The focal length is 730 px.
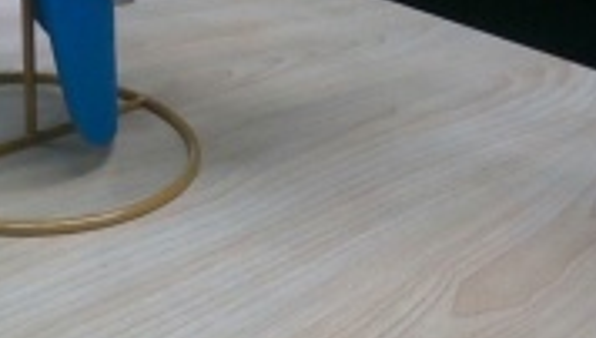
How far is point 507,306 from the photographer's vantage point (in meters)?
0.280

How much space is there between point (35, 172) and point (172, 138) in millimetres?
76

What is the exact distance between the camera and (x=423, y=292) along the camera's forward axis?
0.278 meters

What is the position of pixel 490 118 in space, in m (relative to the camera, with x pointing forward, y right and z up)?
(0.463, 0.115, 0.030)

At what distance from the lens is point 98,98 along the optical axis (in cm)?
28.3

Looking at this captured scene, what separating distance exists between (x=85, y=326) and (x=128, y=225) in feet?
0.209

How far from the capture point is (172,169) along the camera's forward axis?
1.081ft

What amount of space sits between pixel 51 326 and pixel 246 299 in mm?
68

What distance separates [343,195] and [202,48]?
0.199m

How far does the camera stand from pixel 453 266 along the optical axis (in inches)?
11.78

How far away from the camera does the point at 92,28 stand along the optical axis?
0.891 ft

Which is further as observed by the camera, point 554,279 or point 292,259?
point 554,279

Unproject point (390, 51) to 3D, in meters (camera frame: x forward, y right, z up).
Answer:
(0.554, 0.065, 0.086)

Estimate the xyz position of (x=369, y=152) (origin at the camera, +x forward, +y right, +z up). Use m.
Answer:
(0.388, 0.036, 0.008)

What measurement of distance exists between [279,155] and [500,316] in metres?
0.136

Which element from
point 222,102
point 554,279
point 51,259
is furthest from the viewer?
point 222,102

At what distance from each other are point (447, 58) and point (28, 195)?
36.0cm

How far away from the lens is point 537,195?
375mm

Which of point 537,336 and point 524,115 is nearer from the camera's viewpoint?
point 537,336

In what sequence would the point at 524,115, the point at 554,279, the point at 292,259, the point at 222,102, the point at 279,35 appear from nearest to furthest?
the point at 292,259
the point at 554,279
the point at 222,102
the point at 524,115
the point at 279,35

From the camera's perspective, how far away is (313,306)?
10.08 inches

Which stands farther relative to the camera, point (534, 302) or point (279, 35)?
point (279, 35)

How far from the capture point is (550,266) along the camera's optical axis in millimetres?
314
